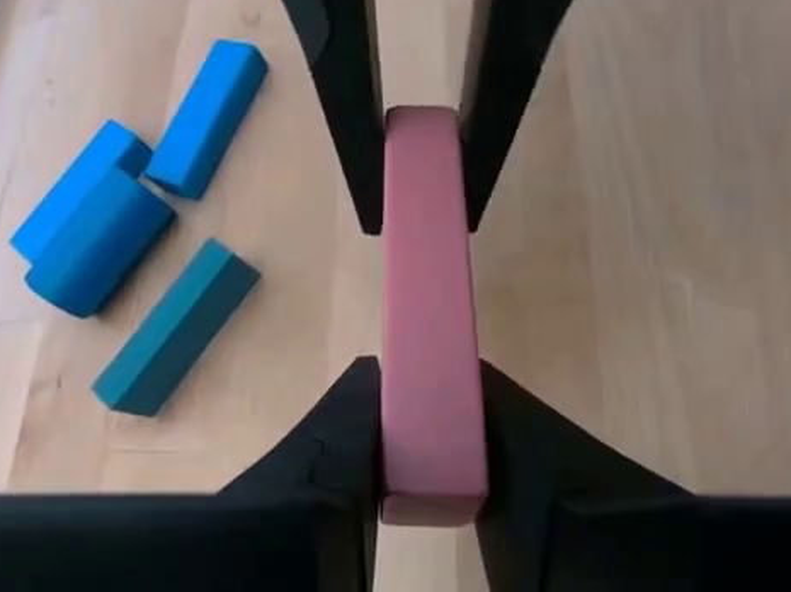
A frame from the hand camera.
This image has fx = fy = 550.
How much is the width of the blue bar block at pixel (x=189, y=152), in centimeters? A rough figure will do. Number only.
3
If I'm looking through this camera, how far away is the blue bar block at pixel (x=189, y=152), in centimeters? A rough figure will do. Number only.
24
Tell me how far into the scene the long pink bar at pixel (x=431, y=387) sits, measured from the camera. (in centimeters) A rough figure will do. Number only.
8
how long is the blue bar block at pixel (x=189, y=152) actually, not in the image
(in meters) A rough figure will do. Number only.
0.08
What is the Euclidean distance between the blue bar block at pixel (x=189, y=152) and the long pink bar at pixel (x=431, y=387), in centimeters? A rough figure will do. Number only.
20
